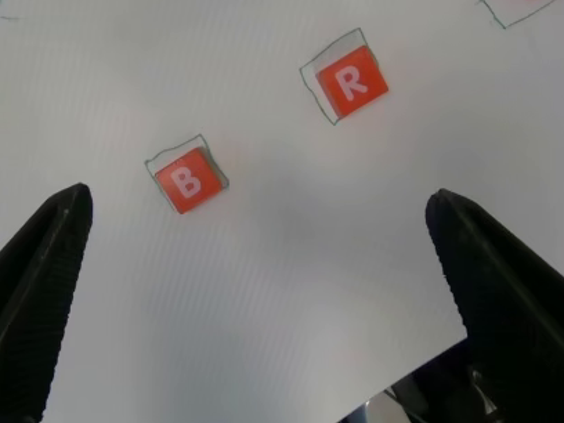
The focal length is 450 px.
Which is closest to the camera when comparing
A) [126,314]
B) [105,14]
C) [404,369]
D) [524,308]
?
[524,308]

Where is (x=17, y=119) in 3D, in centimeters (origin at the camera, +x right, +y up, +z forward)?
(-16.3, 5.7, 25.7)

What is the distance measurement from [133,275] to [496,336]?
0.230 meters

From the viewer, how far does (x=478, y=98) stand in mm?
283

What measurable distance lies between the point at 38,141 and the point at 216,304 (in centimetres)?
15.3

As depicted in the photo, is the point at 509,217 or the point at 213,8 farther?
the point at 509,217

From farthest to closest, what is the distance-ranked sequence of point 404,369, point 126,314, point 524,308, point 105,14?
point 404,369 > point 126,314 > point 105,14 > point 524,308

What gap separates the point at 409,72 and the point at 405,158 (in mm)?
50

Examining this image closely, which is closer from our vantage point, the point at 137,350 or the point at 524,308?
the point at 524,308

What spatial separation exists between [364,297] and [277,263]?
6.1cm

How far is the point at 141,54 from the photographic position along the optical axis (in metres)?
0.258

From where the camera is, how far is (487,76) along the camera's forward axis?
281 millimetres

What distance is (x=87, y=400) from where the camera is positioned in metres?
0.291

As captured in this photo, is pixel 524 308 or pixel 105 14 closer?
pixel 524 308

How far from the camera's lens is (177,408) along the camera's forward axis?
11.73 inches

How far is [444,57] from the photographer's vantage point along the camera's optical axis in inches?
10.90

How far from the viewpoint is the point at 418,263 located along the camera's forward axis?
29.6 cm

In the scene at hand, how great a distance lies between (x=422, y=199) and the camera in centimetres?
29.0

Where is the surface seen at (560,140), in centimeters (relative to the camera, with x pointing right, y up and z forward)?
(16.6, 4.3, 29.2)

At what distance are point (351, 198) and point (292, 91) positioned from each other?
7.5cm

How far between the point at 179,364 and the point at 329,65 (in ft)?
0.693

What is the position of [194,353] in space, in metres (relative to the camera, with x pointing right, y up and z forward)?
(-0.059, -0.095, 0.293)

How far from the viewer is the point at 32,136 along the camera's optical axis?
0.259 meters
